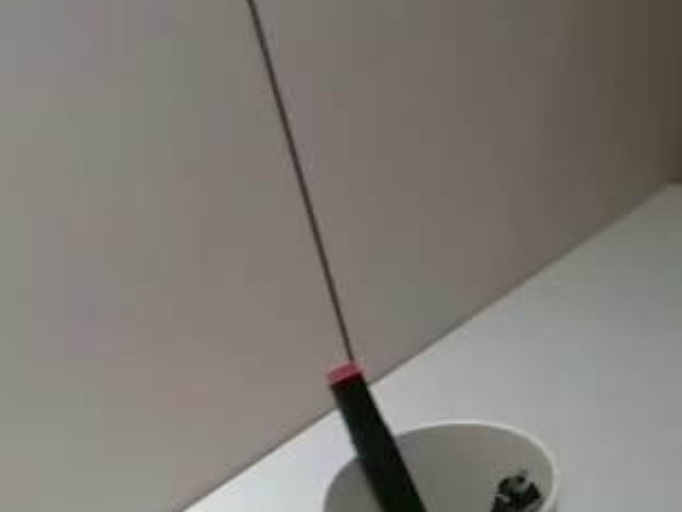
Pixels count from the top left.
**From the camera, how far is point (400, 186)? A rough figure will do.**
65 centimeters or so.

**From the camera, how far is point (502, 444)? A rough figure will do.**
34 centimeters or so.

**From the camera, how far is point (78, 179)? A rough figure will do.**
48 centimeters or so.

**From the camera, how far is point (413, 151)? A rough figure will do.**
66 centimeters or so.

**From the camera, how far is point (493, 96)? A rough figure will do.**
70 centimeters or so.

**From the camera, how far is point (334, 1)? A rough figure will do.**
59 centimeters or so.

